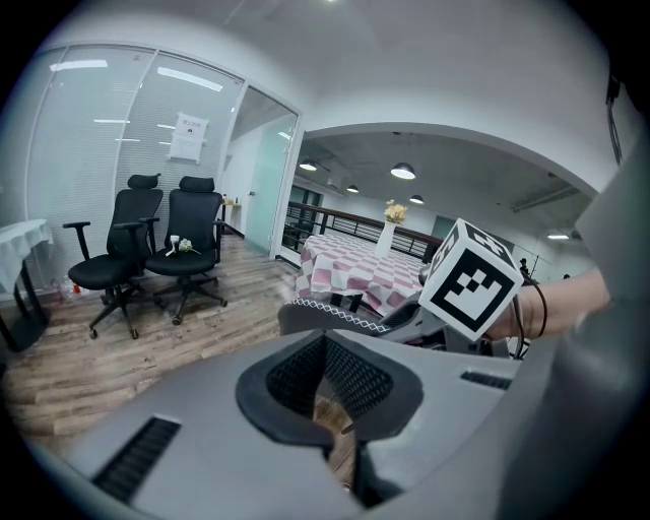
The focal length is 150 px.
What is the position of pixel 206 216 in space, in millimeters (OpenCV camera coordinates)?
(-1100, -383, 1216)

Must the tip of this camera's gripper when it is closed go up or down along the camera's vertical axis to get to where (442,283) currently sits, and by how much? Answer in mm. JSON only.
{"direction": "up", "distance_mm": 32}

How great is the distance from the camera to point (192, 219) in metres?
1.133

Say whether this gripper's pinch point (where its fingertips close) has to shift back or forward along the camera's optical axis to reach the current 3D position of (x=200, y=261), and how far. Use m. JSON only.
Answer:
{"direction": "forward", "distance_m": 0.844}

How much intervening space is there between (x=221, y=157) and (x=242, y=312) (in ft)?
5.421

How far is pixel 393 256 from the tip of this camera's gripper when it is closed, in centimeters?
113.3

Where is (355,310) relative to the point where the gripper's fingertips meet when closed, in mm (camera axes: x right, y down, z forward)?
(309, 462, 1312)

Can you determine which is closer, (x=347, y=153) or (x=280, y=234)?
(x=280, y=234)

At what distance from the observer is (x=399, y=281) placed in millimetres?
613

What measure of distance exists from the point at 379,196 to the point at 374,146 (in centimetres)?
215.4

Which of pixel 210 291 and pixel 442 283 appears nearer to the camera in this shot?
pixel 442 283

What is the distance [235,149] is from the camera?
3.249m

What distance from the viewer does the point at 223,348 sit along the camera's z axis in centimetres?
82.7

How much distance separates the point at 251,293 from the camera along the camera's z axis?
1.508 metres

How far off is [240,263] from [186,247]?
1.028 meters

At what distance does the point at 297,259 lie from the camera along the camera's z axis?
2.499m

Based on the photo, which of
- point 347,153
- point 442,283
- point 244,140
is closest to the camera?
point 442,283

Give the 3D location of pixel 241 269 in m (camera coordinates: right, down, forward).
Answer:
(-1.103, 0.166, 1.909)

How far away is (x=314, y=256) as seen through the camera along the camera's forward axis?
29.87 inches

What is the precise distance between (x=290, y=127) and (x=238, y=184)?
1976mm

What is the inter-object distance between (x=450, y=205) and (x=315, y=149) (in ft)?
17.998

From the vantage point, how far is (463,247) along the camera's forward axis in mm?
89

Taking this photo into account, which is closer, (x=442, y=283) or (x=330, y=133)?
(x=442, y=283)

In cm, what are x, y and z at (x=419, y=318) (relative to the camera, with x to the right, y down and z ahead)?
(10.3, 6.6, 14.2)

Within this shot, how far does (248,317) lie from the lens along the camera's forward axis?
117.2 cm

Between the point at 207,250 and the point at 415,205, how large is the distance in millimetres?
6645

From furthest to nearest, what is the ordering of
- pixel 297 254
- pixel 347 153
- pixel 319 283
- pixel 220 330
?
pixel 347 153 > pixel 297 254 > pixel 220 330 > pixel 319 283
